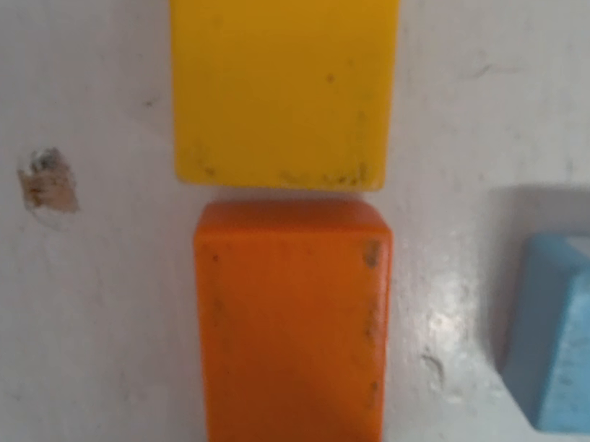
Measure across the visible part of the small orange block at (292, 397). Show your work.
True span ~ 2.7 cm
Edges: (204, 397), (383, 397)
Span in pixels = 383 - 204 = 179 px
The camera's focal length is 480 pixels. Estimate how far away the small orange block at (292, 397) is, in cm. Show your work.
Distance = focal length * true span / span in pixels = 480 * 2.7 / 179 = 7.2 cm
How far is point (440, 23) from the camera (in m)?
0.072
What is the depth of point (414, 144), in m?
0.078
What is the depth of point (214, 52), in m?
0.062
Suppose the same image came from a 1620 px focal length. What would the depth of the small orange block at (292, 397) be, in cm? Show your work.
Distance = focal length * true span / span in pixels = 1620 * 2.7 / 179 = 24.4 cm
